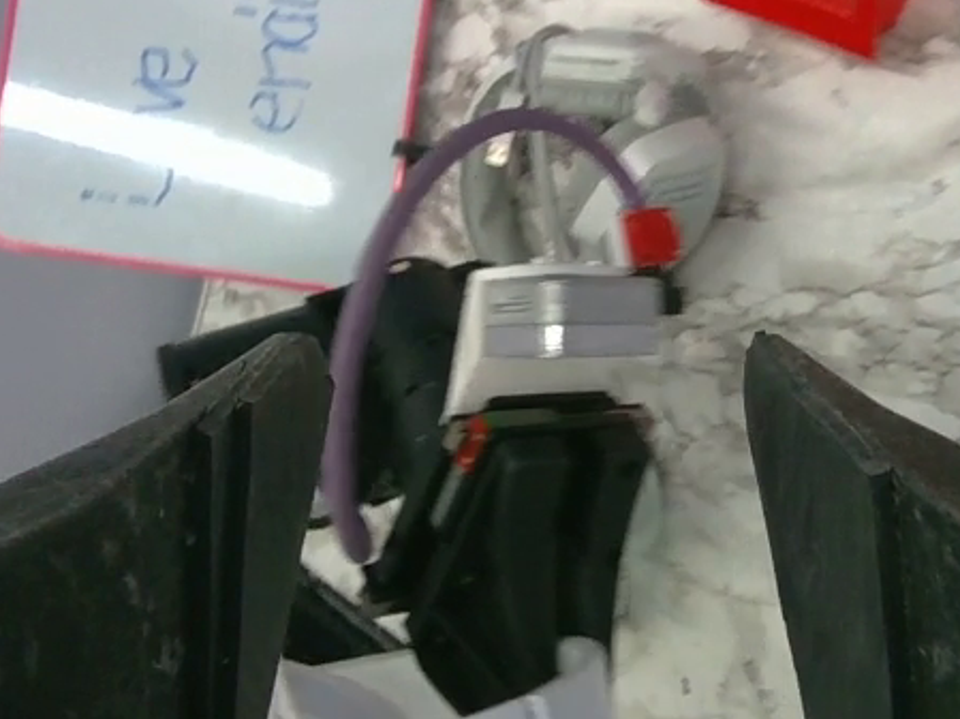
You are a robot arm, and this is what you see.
**Question:** Which edge of the photo, right or left, is the red bin seen at (809, 1) farther from?
**Answer:** Left.

**Question:** If a hand at the photo's centre reaches for the red bin seen at (809, 1), does it go left or right?
**Answer:** Right.

